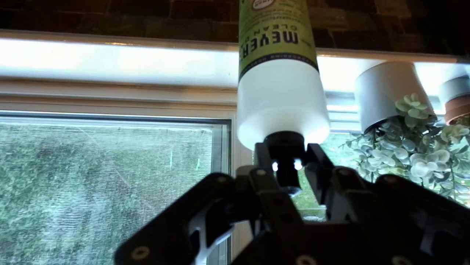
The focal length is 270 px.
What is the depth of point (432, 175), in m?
0.327
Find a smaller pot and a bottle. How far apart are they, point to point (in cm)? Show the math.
Smaller pot: at (454, 89), depth ≈ 42.6 cm
Bottle: at (281, 104), depth ≈ 16.3 cm
Offset across the image ≈ 32.1 cm
Depth offset = 42.6 - 16.3 = 26.3 cm
Straight-line distance = sqrt(offset across the image^2 + depth offset^2) = sqrt(32.1^2 + 26.3^2) = 41.5 cm
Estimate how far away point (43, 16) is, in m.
0.411
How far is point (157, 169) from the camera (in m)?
0.467
